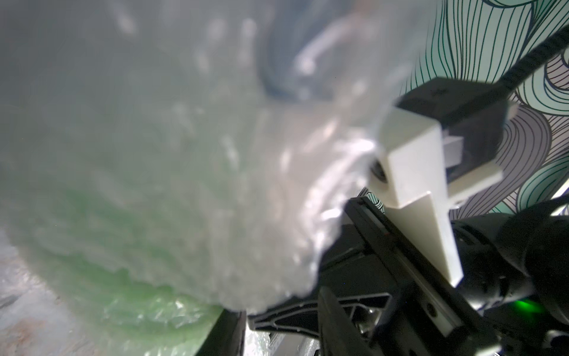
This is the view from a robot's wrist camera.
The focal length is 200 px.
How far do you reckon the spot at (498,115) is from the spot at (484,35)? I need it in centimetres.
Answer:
Close to 53.8 cm.
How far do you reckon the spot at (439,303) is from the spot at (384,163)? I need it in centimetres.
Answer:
Close to 7.9 cm.
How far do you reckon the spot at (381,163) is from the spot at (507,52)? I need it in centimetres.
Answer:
Close to 57.4 cm.
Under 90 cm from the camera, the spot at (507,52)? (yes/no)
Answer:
yes
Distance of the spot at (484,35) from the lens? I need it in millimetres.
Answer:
That's 404 mm.
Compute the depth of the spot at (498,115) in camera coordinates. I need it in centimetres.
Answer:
Around 6.9 cm.
